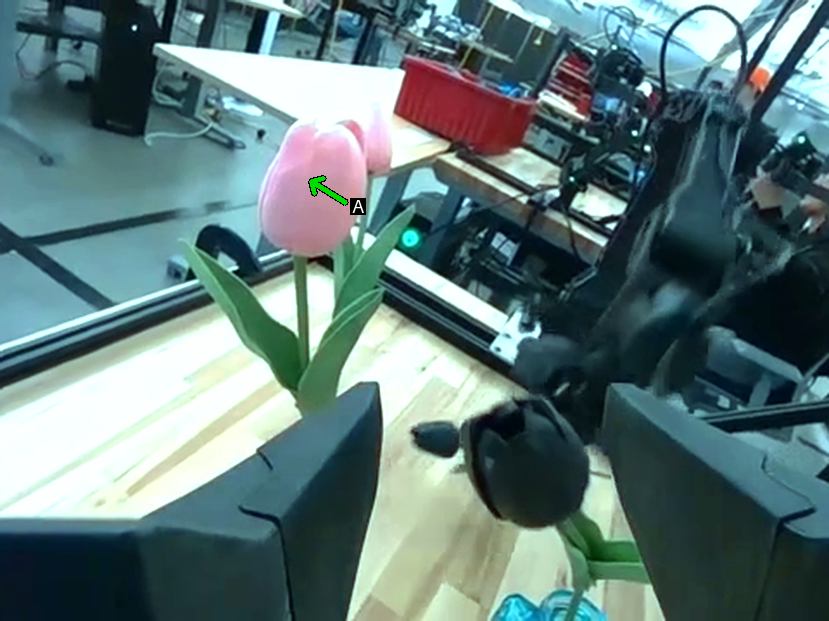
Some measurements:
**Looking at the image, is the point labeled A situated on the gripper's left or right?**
left

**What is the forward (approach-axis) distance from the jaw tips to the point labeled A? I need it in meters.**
0.080 m

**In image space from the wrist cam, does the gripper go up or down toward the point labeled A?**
up

